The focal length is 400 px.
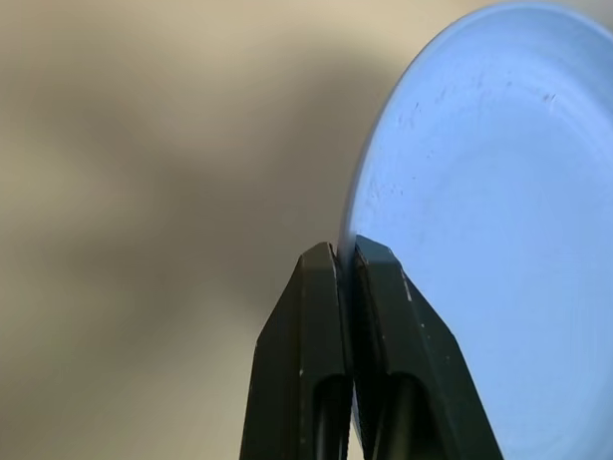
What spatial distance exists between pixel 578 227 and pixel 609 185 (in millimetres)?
31

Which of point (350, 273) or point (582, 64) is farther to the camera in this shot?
point (582, 64)

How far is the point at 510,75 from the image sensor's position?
5.57 inches

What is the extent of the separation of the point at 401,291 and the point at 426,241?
5.6cm

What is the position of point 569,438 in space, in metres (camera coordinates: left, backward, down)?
(-0.098, -0.146, 0.078)

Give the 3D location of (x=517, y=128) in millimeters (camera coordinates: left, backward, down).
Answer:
(-79, -147, -38)

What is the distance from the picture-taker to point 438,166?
129 mm

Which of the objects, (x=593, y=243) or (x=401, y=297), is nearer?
(x=401, y=297)

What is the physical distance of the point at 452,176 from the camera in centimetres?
13.1

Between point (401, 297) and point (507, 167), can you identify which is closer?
point (401, 297)

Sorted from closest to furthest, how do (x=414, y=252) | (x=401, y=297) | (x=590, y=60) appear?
(x=401, y=297) < (x=414, y=252) < (x=590, y=60)

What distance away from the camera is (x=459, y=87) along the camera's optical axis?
130 mm

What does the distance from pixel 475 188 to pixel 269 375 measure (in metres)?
0.10

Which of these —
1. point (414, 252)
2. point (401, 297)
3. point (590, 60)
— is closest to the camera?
point (401, 297)

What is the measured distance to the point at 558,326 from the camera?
0.474 ft

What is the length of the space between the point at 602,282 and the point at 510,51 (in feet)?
0.33

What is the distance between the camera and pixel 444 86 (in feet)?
0.41

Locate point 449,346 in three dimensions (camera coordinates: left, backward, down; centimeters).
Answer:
(-2.4, -6.6, 2.0)

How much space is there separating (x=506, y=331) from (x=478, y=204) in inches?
1.74

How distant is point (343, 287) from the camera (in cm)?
8.0

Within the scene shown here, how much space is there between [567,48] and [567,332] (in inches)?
4.24

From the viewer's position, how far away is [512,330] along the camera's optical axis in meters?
0.13

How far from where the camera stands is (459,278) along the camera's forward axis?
0.13 m
